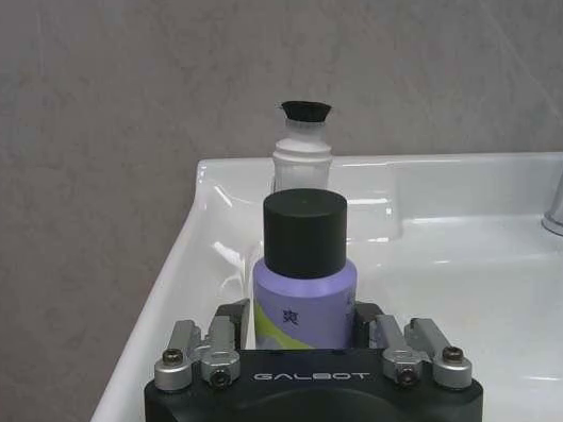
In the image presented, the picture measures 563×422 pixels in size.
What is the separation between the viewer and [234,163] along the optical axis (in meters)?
0.46

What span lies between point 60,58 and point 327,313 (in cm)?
41.0

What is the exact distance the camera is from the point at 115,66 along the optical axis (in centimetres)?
43.3

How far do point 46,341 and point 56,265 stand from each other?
0.12 m

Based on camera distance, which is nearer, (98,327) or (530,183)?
(530,183)

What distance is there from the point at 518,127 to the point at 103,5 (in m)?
0.46

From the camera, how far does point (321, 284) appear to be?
166mm

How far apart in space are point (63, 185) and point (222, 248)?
222mm

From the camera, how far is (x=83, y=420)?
0.60 m

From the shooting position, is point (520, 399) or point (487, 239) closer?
point (520, 399)

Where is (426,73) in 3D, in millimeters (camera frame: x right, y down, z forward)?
(155, -147, 451)

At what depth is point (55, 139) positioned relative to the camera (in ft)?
1.50

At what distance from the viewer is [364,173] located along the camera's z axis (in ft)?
1.50

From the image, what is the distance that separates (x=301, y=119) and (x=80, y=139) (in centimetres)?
30.2

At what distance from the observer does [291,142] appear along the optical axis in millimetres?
272

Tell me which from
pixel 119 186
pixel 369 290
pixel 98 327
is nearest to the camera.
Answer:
pixel 369 290

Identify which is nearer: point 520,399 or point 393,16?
point 520,399

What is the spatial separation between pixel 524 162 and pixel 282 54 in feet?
0.96

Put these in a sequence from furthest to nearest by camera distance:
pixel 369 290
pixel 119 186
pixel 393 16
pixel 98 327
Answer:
pixel 98 327 → pixel 119 186 → pixel 393 16 → pixel 369 290

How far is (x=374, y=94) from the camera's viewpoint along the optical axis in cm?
45.5

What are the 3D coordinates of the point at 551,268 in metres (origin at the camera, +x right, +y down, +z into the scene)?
(0.257, 0.055, 0.398)

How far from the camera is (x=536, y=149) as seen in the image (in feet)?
1.60

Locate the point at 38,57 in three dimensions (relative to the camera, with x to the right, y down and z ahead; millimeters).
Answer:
(-250, -158, 427)
